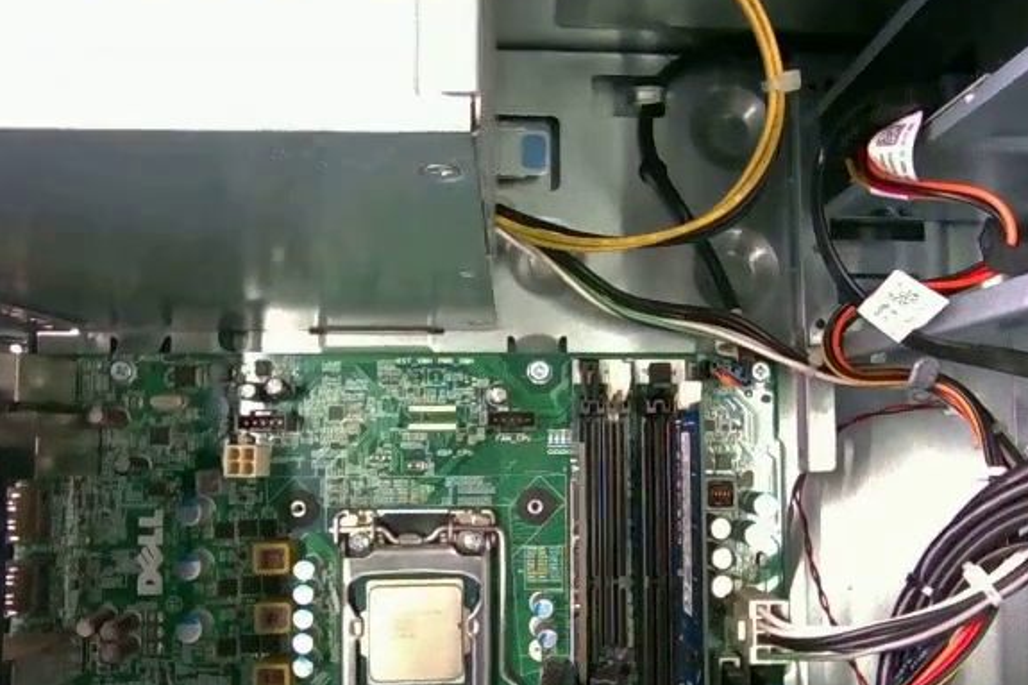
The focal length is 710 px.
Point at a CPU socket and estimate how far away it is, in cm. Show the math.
Location: (417, 564)
Edge pixels: (342, 623), (490, 623)
Apparent size = 490 - 342 = 148 px
Actual size ≈ 4.5 cm
Distance = focal length × actual size / apparent size = 710 × 4.5 / 148 = 21.6 cm
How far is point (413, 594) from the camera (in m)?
0.22
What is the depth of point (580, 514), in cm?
22.3
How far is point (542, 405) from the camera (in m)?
0.23
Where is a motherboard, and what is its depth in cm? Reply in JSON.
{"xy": [310, 564], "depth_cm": 21.6}
